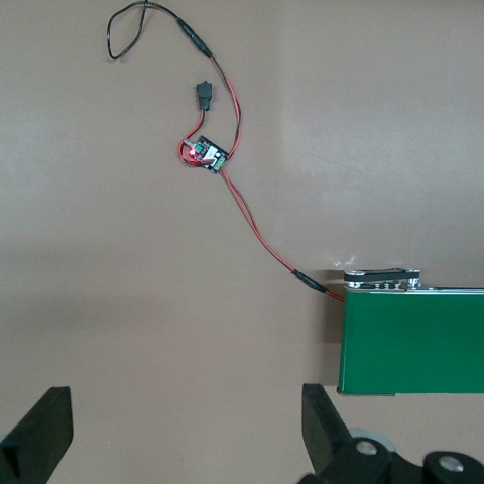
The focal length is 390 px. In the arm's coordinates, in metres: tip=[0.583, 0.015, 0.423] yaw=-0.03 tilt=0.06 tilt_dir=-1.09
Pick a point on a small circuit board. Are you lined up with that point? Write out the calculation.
Small circuit board: at (209, 153)
Going straight down, the gripper lands at: (199, 247)
Gap right in the image ≈ 0.018 m
Gap up in the image ≈ 0.139 m
Image right, in the arm's axes = (cos(yaw), sin(yaw)) = (cos(-0.03), sin(-0.03)) = (1.000, -0.030)
Image up, in the arm's axes = (-sin(yaw), cos(yaw)) = (0.030, 1.000)
Move = gap right · image right + gap up · image up = 0.018 · (1.000, -0.030) + 0.139 · (0.030, 1.000) = (0.022, 0.138) m
Goal = tip + move = (0.583, 0.015) + (0.022, 0.138) = (0.605, 0.153) m
Distance to move = √(0.022² + 0.138²) = 0.140 m
Lined up (within 0.02 m)? 0.140 ≥ 0.02, so no
